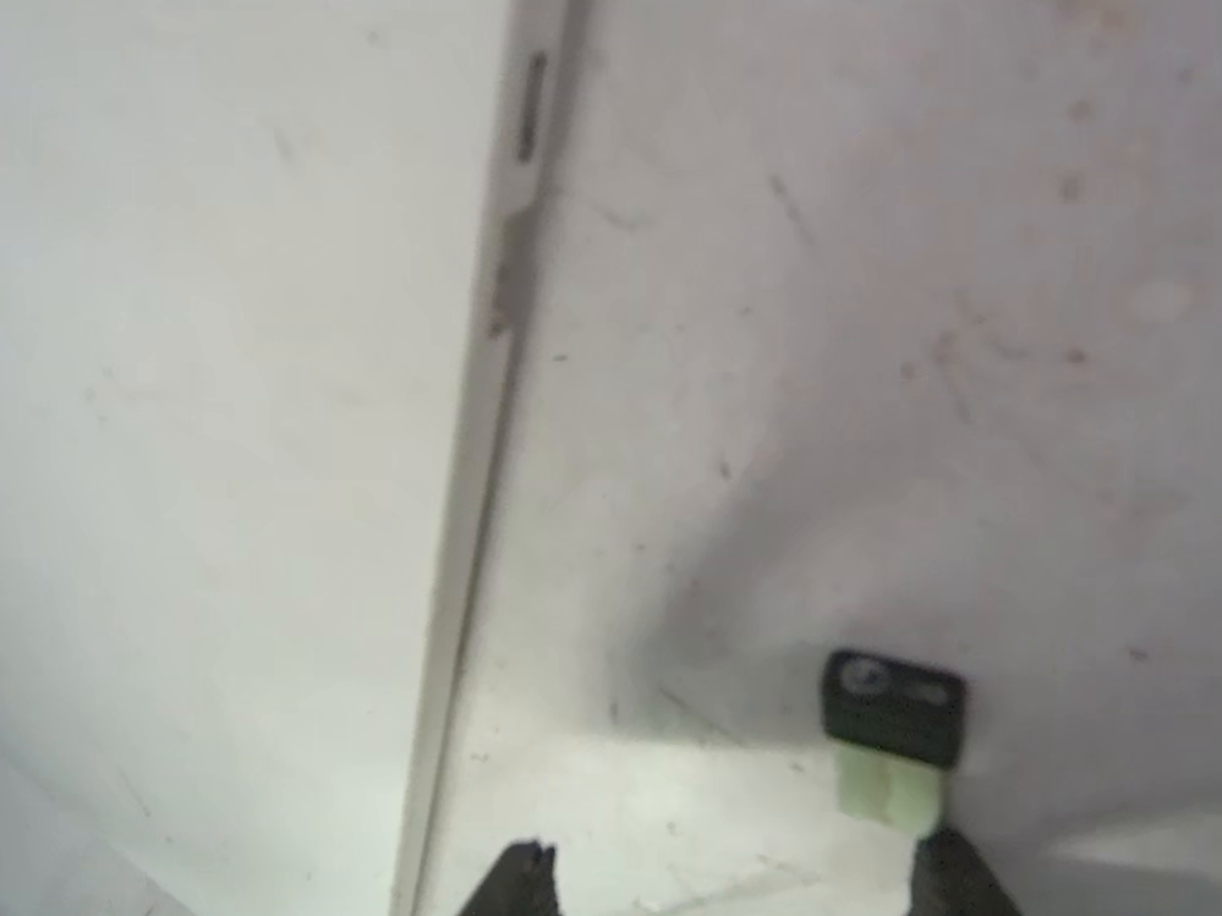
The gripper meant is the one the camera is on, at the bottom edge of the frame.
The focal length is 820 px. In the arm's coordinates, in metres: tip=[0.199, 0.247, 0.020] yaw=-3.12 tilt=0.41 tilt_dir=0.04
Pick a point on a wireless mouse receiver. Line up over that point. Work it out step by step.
Wireless mouse receiver: pixel (894, 731)
Going straight down, the gripper lands at: (766, 807)
Error right in the image ≈ 0.015 m
Error up in the image ≈ 0.022 m
Image right, in the arm's axes = (cos(yaw), sin(yaw)) = (cos(-3.12), sin(-3.12)) = (-1.000, -0.022)
Image up, in the arm's axes = (-sin(yaw), cos(yaw)) = (0.022, -1.000)
Move = error right * image right + error up * image up = 0.015 * (-1.000, -0.022) + 0.022 * (0.022, -1.000) = (-0.015, -0.022) m
Target = tip + move = (0.199, 0.247) + (-0.015, -0.022) = (0.184, 0.225) m
Distance to move = sqrt((-0.015)^2 + (-0.022)^2) = 0.027 m
Lined up before the move (within 0.02 m)? 0.027 >= 0.02, so no
